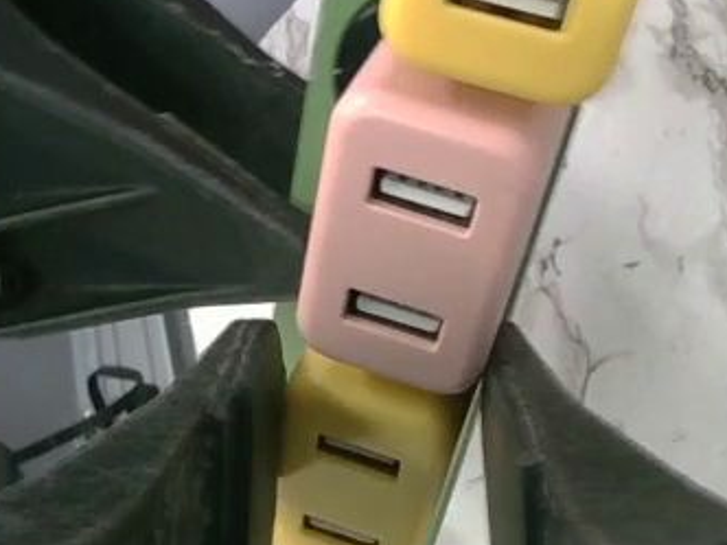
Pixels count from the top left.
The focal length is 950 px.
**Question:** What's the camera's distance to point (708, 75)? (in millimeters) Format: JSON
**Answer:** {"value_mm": 339}

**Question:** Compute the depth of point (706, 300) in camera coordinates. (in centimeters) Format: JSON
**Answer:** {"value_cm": 31.9}

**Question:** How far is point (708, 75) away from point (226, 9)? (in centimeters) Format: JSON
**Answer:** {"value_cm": 33.5}

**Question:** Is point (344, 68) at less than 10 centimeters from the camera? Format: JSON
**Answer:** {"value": false}

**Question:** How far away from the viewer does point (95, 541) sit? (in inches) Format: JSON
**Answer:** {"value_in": 2.7}

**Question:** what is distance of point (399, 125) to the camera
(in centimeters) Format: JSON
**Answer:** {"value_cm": 10.5}

